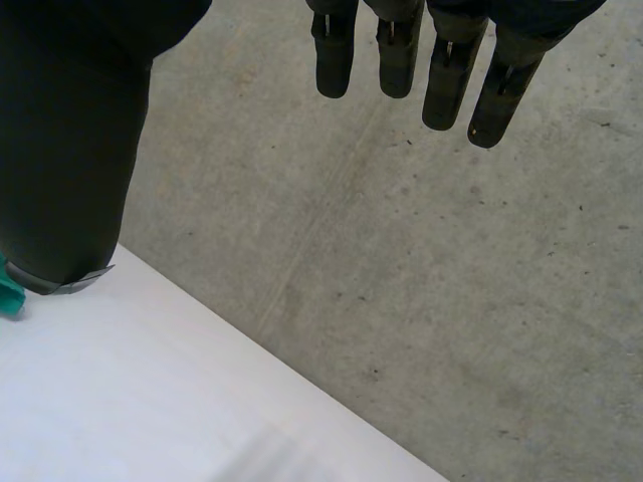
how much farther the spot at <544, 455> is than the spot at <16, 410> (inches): 8.9
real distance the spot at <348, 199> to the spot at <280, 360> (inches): 11.9
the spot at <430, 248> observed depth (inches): 24.4
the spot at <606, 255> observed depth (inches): 21.5
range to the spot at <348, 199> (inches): 26.2
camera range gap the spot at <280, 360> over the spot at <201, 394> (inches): 8.2
